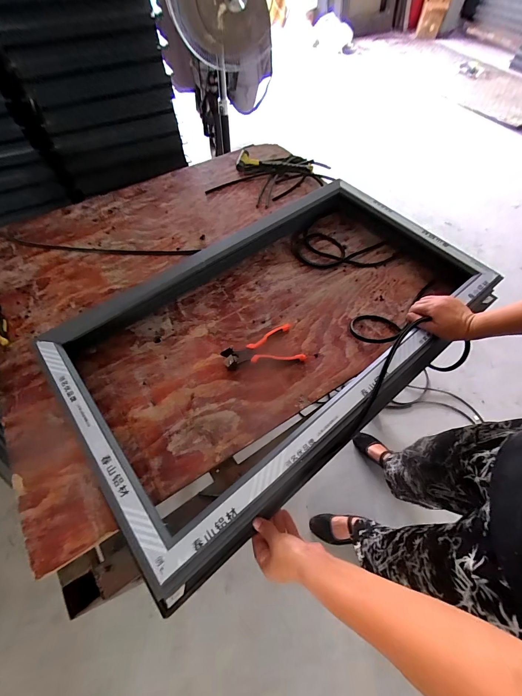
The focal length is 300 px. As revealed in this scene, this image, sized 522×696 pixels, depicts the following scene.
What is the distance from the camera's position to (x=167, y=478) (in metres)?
0.515

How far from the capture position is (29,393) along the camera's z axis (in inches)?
23.26

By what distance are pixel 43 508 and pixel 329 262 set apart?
2.588 ft

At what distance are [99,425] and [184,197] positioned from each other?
2.465ft

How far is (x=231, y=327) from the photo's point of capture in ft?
2.219

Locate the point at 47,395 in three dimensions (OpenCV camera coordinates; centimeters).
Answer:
(-42.4, 9.5, 58.7)

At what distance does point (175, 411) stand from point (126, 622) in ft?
2.859

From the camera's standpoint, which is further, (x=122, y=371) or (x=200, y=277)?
(x=200, y=277)

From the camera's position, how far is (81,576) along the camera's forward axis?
1.512 feet

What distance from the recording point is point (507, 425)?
529mm

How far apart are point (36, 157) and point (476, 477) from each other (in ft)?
5.341

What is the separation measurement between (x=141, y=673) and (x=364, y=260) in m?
1.367

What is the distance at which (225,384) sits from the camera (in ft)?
1.978

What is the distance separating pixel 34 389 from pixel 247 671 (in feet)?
3.473

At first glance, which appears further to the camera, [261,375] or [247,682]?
[247,682]

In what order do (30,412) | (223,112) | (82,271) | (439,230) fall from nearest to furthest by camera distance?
1. (30,412)
2. (82,271)
3. (223,112)
4. (439,230)

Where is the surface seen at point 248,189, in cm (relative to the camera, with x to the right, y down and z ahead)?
(-4.0, -51.3, 95.7)

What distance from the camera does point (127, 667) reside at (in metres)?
0.892

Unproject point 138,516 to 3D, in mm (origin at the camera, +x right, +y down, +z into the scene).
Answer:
(-174, 239, 420)

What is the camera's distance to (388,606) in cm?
32.1

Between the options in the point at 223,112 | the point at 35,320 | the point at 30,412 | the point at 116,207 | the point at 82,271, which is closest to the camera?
the point at 30,412

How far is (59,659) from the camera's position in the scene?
2.943ft

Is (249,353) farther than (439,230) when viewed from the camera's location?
No
